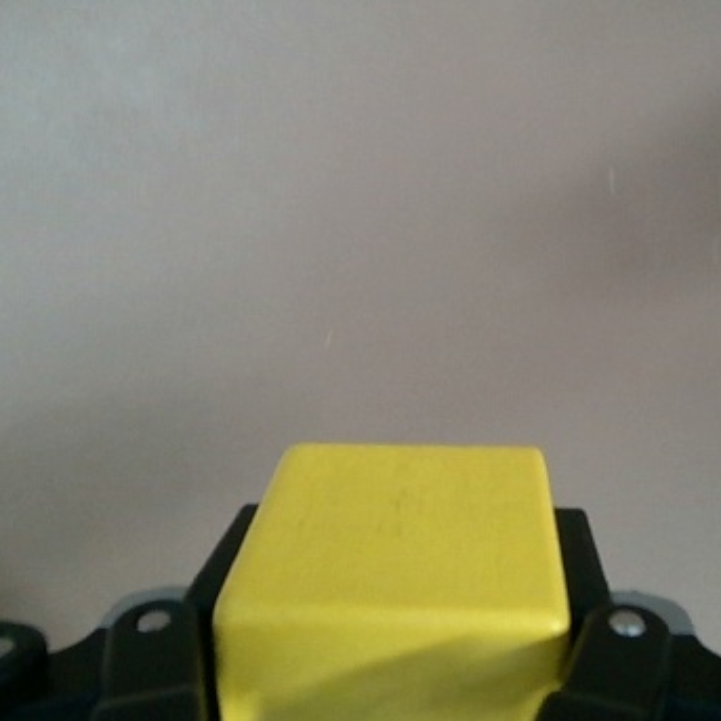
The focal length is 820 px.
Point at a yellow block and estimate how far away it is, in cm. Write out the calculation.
Position in the image: (394, 612)
Endpoints: (219, 600), (566, 603)
Apparent span = √((566 − 219)² + (603 − 600)²) = 347 px
Actual span ≈ 4.9 cm
Depth = focal length × actual span ÷ apparent span = 820 × 4.9 ÷ 347 = 11.6 cm
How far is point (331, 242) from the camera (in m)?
0.42
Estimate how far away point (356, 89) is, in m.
0.40
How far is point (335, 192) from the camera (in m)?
0.41
